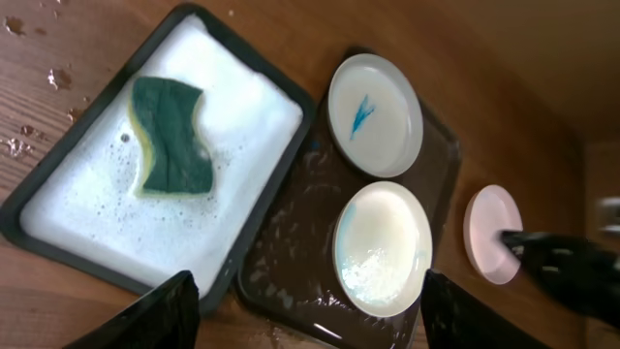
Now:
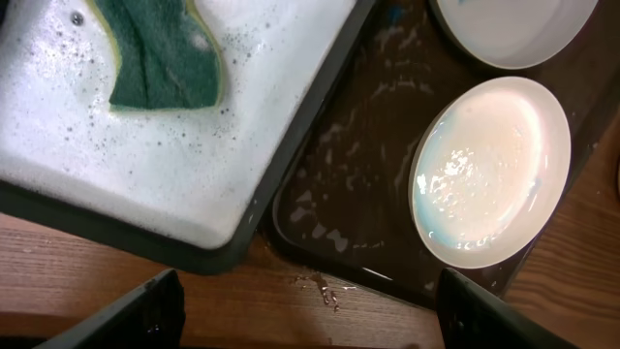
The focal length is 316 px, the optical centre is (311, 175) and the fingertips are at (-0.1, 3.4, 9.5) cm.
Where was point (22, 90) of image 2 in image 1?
[78, 179]
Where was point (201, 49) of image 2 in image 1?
[204, 158]
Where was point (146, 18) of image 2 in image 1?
[174, 140]
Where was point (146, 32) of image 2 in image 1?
[172, 147]
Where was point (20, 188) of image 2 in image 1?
[56, 248]
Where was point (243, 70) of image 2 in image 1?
[224, 173]
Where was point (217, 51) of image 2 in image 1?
[211, 160]
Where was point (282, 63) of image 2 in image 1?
[248, 170]
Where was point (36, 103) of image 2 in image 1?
[84, 188]
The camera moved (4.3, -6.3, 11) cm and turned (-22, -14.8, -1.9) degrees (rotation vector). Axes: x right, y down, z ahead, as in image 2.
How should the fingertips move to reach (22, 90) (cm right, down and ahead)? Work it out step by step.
Same point in image 1: (78, 179)
Lens distortion: small
Corrected for the turn = (78, 179) rotated by (22, 14.8, 1.9) degrees = (177, 54)
Shift in x = 177 − 22 = 155 px
Pixels from centre = 177 − 311 = -134 px
Depth = (focal length × move right − pixels from centre × move ahead) ÷ shift = (316 × 4.3 − (-134) × 11) ÷ 155 = (1358.8 − (-1474)) ÷ 155 = 2832.8 ÷ 155 = 18.3 cm
Right of the camera ≈ -17.0 cm
Down from the camera ≈ -5.0 cm
Offset = (right, down, depth) − fingertips = (-17.0, -5.0, 18.3) − (-0.1, 3.4, 9.5) = (-16.9, -8.4, 8.8) cm
Would closing now pinch that exact spot? no
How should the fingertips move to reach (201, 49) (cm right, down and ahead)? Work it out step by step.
Same point in image 1: (204, 158)
Lens distortion: small
Corrected for the turn = (204, 158) rotated by (22, 14.8, 1.9) degrees = (287, 29)
Shift in x = 287 − 201 = 86 px
Pixels from centre = 287 − 311 = -24 px
Depth = (focal length × move right − pixels from centre × move ahead) ÷ shift = (316 × 4.3 − (-24) × 11) ÷ 86 = (1358.8 − (-264)) ÷ 86 = 1622.8 ÷ 86 = 18.9 cm
Right of the camera = (x − centre x) × depth ÷ focal length = (201 − 311) × 18.9 ÷ 316 = -6.6 cm
Down from the camera = (y − centre y) × depth ÷ focal length = (49 − 175) × 18.9 ÷ 316 = -7.5 cm
Offset = (right, down, depth) − fingertips = (-6.6, -7.5, 18.9) − (-0.1, 3.4, 9.5) = (-6.5, -10.9, 9.4) cm
Would closing now pinch that exact spot? no
